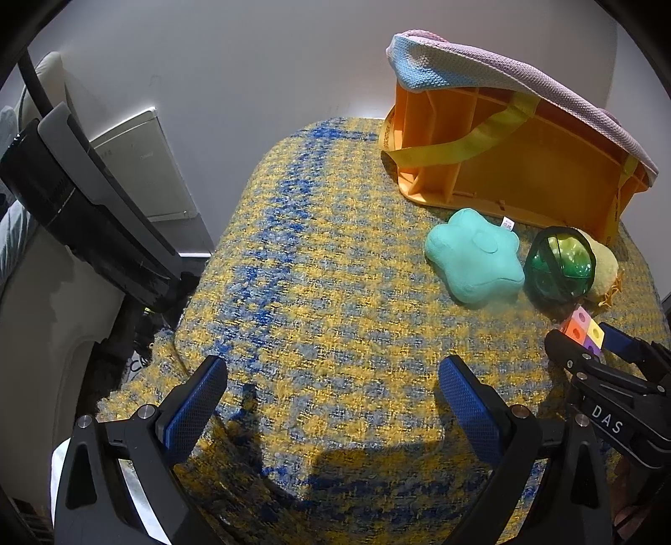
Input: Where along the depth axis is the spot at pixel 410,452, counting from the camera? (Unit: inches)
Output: 4.2 inches
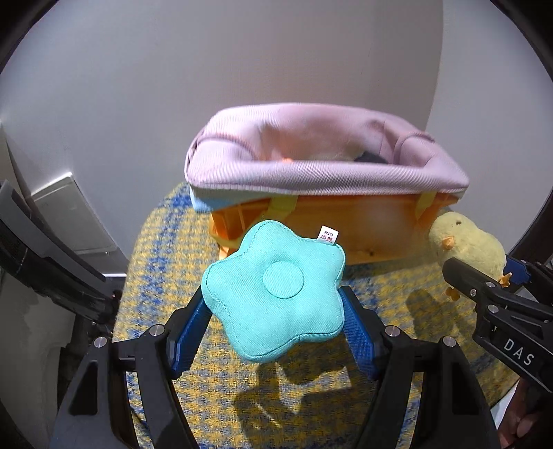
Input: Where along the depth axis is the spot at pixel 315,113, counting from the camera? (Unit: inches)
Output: 10.6 inches
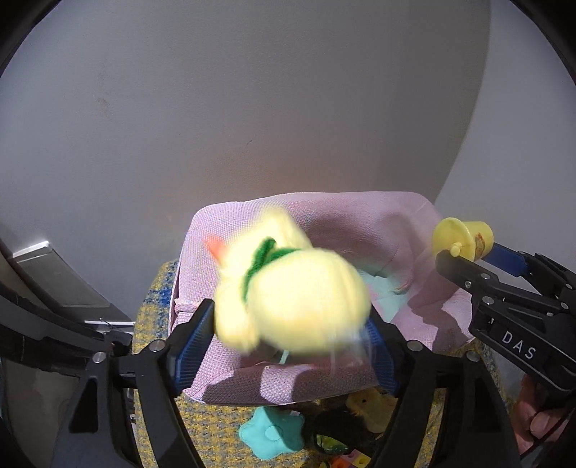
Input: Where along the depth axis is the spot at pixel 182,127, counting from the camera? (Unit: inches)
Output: 9.1 inches
